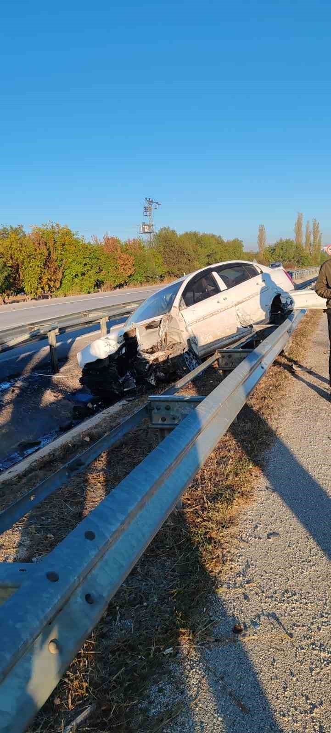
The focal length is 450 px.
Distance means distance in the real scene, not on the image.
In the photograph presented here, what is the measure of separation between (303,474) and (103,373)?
15.9ft

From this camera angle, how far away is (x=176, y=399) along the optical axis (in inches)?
130

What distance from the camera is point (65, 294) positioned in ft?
99.9

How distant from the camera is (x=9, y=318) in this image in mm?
15953

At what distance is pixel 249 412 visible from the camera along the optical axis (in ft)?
16.9

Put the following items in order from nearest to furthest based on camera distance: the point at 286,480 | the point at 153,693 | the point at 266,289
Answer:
the point at 153,693 < the point at 286,480 < the point at 266,289

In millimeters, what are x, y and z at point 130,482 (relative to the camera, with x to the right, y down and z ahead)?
(-140, 459, 1781)

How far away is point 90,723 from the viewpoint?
167 cm

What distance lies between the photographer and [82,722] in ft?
5.50

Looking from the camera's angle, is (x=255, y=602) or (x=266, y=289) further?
(x=266, y=289)

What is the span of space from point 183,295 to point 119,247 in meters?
32.6

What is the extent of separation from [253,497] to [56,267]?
28.3 m

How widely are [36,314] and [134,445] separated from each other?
531 inches

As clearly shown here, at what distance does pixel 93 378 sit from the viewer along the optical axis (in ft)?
26.0

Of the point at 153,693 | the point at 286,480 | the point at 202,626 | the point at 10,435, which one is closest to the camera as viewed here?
the point at 153,693

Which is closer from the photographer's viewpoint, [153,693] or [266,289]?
[153,693]

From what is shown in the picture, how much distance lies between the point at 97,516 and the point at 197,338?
634cm

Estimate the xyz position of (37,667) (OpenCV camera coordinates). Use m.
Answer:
(-0.31, 0.73, 1.10)

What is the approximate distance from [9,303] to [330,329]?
2200 centimetres

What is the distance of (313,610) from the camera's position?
217cm

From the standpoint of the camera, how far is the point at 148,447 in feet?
15.2

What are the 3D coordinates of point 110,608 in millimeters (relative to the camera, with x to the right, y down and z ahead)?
(-278, 1234, 2295)

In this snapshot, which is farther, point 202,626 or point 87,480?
point 87,480
